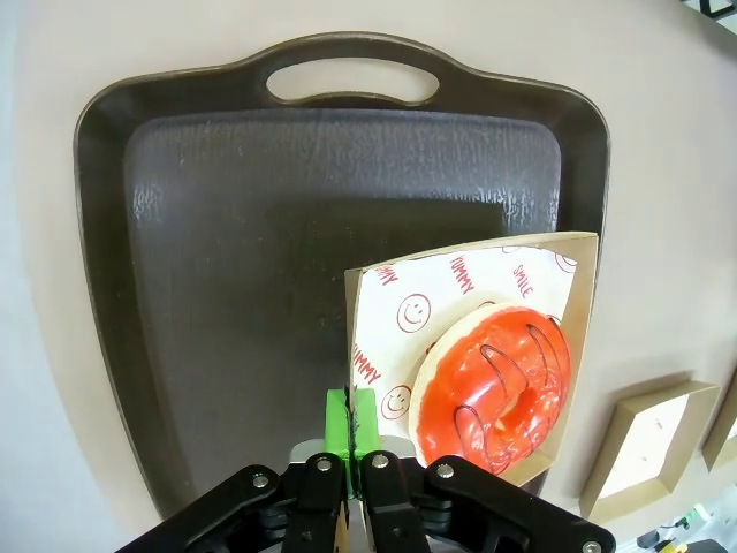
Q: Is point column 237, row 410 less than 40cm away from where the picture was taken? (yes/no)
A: yes
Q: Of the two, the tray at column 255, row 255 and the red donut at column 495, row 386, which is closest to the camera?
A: red donut
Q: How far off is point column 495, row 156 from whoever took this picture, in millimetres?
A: 225
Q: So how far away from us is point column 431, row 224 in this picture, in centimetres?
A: 23.3
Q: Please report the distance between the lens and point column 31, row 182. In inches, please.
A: 7.6
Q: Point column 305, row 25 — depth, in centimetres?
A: 19.2
